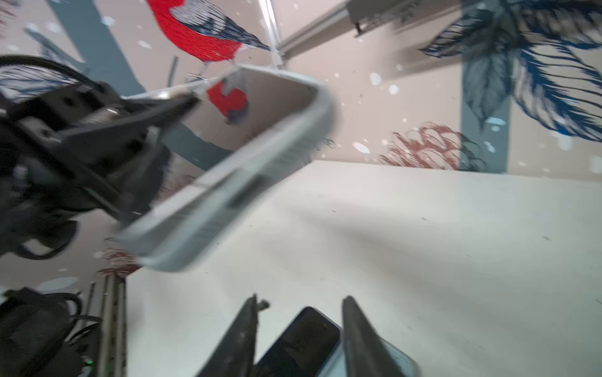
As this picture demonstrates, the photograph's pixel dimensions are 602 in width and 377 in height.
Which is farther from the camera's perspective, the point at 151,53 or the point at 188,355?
the point at 151,53

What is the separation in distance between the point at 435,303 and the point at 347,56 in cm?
61.5

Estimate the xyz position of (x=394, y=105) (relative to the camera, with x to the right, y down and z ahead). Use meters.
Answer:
(0.262, -0.206, 0.588)

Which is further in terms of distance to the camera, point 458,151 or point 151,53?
point 151,53

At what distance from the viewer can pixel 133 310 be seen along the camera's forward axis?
0.42 m

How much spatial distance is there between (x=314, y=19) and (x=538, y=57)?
49.6cm

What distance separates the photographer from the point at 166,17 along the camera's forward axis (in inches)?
22.90

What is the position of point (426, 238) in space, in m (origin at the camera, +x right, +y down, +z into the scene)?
(0.217, 0.085, 0.364)

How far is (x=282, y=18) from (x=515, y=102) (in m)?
0.69

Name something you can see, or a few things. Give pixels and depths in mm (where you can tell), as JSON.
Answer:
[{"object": "dark phone", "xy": [303, 339], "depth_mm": 270}, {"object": "pale phone case", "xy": [228, 202]}]

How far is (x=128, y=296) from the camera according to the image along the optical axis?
46.1 centimetres

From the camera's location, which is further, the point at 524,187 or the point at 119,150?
the point at 524,187

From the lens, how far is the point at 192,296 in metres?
0.41

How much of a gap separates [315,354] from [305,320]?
0.139ft

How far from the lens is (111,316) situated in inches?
16.67

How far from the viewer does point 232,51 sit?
700 mm

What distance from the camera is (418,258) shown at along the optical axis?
33.4cm

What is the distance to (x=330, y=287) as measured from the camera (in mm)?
336
